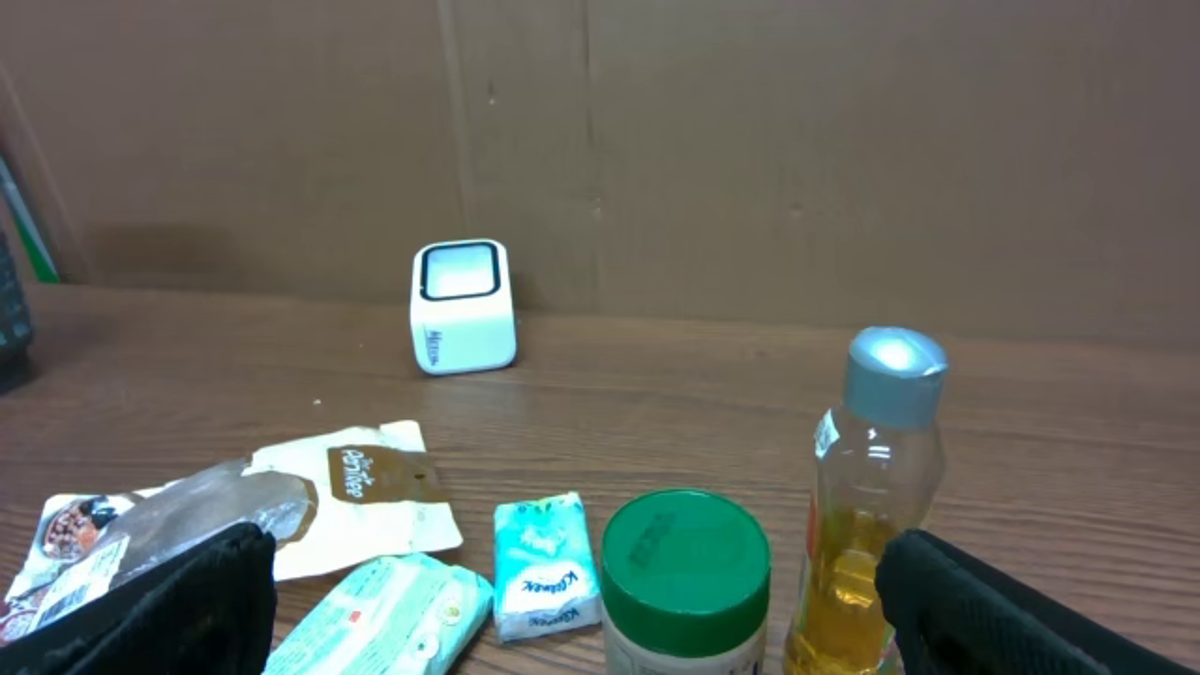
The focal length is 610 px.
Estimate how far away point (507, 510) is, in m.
0.343
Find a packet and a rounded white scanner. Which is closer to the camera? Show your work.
Packet: pixel (548, 589), depth ≈ 29.3 cm
Rounded white scanner: pixel (460, 310), depth ≈ 52.5 cm
Depths: 29.3 < 52.5
Answer: packet
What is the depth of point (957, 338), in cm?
55.9
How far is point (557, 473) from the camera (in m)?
0.412
